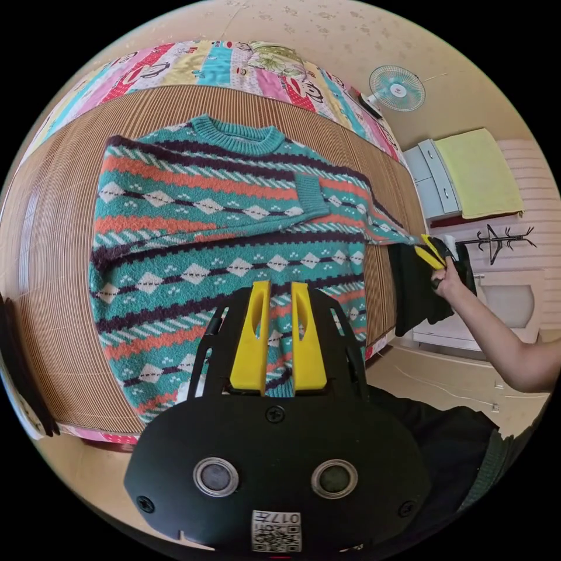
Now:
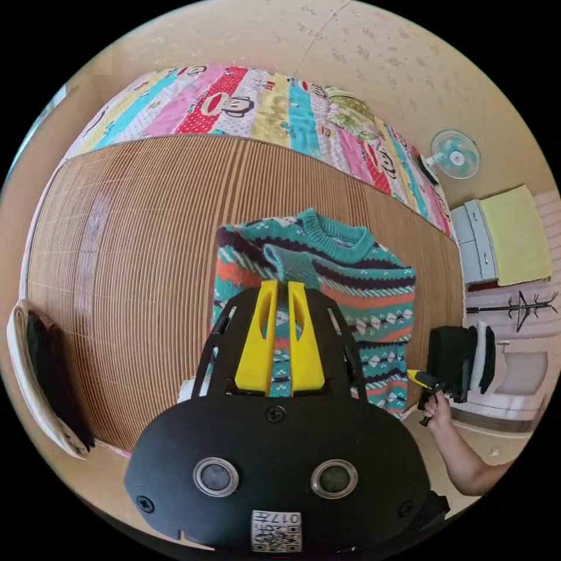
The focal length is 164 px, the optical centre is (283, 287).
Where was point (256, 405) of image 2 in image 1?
on the gripper
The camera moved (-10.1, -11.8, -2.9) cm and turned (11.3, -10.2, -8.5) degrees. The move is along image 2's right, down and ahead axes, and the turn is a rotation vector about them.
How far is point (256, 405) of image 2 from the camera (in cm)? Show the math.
Same point in image 1: it moves with the camera, so can't triangulate
Depth by eye ≈ 4.9 cm
